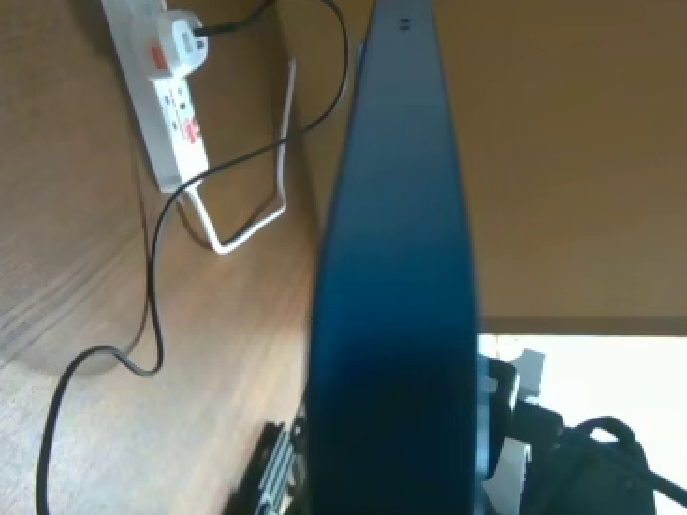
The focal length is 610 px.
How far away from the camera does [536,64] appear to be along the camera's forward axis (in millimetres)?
805

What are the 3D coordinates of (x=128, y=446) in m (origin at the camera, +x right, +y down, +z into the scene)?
(-0.168, 0.149, 0.503)

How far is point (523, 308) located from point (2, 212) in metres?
0.813

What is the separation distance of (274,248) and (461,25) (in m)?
0.394

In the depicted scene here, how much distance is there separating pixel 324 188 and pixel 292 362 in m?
0.296

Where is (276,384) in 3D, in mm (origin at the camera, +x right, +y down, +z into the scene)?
(-85, 164, 803)

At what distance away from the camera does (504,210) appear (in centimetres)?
92.9

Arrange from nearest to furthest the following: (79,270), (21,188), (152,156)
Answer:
(21,188), (79,270), (152,156)

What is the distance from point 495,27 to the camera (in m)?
0.798

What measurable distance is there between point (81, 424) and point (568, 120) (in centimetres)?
70.1

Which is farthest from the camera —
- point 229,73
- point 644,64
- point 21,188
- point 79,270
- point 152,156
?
point 644,64

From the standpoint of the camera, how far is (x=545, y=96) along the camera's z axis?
0.823 metres

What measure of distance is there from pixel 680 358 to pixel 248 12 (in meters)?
2.780

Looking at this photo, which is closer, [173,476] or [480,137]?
[173,476]

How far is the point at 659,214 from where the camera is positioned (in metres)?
0.861

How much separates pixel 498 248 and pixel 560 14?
0.368m

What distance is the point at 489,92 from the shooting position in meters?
0.844

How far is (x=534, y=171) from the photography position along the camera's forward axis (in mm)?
883

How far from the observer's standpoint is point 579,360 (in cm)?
294.2

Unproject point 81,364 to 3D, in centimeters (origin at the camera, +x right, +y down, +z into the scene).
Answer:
(-18.5, 7.6, 45.4)

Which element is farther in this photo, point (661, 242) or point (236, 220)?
point (661, 242)

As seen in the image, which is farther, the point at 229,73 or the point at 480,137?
the point at 480,137

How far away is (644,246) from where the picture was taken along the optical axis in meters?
0.894
